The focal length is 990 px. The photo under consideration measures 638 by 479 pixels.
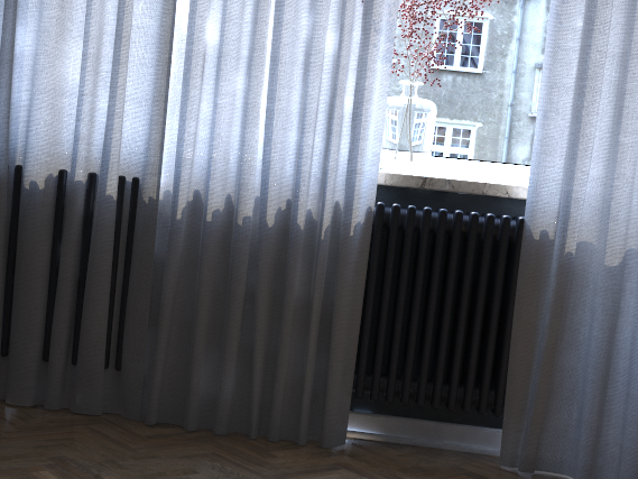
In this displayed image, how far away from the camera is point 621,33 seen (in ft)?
9.51

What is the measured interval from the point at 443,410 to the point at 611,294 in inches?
25.0

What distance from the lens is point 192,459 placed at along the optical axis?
267 cm

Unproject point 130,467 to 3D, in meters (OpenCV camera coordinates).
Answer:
(-0.49, 0.59, 2.53)

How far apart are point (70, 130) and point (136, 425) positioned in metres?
0.92

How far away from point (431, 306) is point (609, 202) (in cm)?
58

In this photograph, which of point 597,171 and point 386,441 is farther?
point 386,441

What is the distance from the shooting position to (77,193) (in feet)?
9.78

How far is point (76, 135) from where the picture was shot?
9.75 feet

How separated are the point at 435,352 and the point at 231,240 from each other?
715 millimetres

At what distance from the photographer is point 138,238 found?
2974mm

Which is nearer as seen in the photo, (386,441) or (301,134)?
(301,134)

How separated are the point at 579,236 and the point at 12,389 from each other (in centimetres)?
176

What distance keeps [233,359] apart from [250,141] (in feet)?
2.12

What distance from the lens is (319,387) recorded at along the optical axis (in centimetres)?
300

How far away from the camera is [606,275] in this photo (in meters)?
2.88

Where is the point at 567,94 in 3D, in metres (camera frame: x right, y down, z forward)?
(0.71, -0.41, 2.91)

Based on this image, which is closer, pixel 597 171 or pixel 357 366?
pixel 597 171

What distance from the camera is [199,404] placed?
2968mm

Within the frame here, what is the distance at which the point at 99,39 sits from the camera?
298 centimetres

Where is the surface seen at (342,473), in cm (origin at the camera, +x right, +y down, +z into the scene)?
(6, 64, 270)
